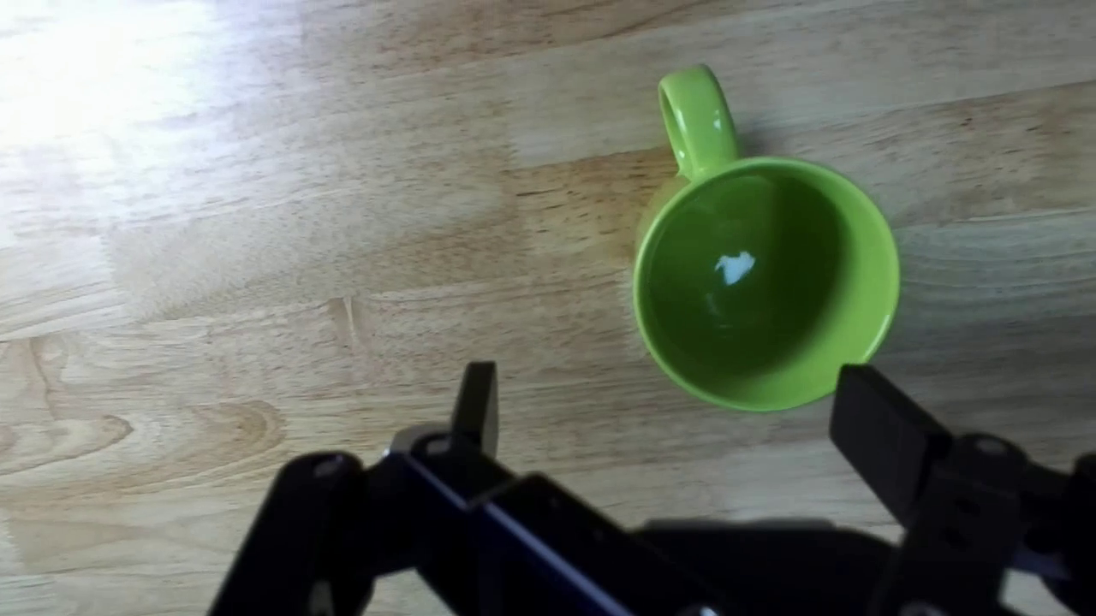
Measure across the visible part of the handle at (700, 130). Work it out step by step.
True size ≈ 3.8 cm
Endpoints: (684, 69), (712, 173)
Apparent size = sqrt((712 - 684)^2 + (173 - 69)^2) = 108 px
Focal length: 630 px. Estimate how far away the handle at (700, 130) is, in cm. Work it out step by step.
Depth = focal length * true size / apparent size = 630 * 3.8 / 108 = 22.2 cm
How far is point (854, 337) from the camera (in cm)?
22.0
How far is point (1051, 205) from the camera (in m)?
0.276
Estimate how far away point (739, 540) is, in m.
0.094
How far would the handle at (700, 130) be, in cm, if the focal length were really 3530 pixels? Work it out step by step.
Depth = focal length * true size / apparent size = 3530 * 3.8 / 108 = 124.2 cm
